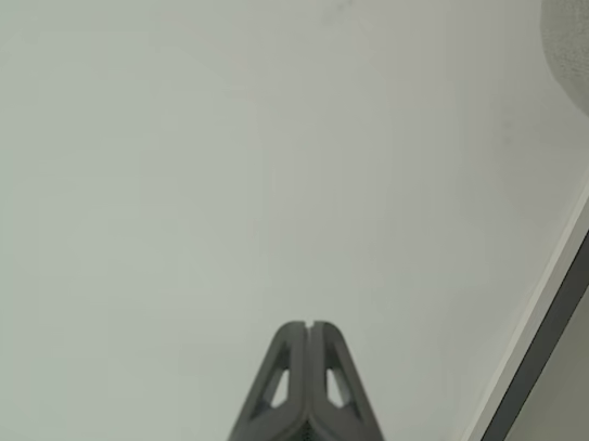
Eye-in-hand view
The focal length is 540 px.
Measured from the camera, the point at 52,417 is 28.9 inches away.
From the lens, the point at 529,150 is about 25.2 inches away.
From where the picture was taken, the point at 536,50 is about 23.9 inches away.
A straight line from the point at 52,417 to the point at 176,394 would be 7.2 inches long.
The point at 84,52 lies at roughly 23.4 inches from the camera.
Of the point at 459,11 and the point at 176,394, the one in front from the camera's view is the point at 459,11.
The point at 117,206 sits 25.4 inches from the camera.
